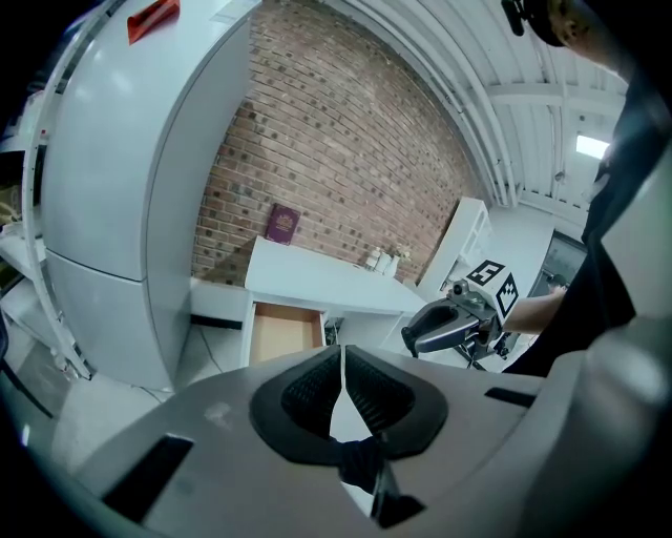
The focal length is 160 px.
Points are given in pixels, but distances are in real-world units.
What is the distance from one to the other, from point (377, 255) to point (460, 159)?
1.509 meters

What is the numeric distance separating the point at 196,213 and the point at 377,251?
1.203 metres

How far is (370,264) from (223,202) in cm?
108.8

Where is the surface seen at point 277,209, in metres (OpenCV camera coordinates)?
(-0.347, -0.338, 0.835)

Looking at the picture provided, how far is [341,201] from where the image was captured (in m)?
1.017

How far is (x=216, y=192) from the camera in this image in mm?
687

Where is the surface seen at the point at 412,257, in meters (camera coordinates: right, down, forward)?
(0.763, -0.119, 1.578)

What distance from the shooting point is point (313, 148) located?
0.797 metres

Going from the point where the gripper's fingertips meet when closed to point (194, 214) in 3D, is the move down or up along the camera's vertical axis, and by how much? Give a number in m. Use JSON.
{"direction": "up", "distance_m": 0.319}

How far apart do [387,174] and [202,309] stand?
5.359 ft

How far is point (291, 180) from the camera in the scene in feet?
2.733

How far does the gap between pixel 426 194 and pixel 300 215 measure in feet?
3.843

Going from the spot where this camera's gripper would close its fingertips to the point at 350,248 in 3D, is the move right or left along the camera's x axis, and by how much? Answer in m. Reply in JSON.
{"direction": "right", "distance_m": 0.076}

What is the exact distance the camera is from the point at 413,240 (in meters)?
1.469

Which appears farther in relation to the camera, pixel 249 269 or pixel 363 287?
pixel 363 287

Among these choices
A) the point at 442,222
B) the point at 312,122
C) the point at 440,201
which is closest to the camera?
the point at 312,122

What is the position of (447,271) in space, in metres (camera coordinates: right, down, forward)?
(1.139, 0.024, 1.483)

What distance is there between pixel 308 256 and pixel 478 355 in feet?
2.873

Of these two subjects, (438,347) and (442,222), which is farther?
(442,222)

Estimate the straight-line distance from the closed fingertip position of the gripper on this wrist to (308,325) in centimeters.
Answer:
65.0

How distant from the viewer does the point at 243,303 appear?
993 millimetres

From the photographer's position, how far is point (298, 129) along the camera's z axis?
0.714 metres

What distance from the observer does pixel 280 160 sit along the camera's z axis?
759mm

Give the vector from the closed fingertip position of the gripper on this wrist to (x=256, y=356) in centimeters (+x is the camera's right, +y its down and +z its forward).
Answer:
(-31.0, 26.7, 39.2)

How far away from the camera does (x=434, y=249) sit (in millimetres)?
1687

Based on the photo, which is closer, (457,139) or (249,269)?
(249,269)

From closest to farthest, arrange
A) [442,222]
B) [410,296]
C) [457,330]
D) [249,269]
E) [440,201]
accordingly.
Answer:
[457,330]
[249,269]
[410,296]
[440,201]
[442,222]
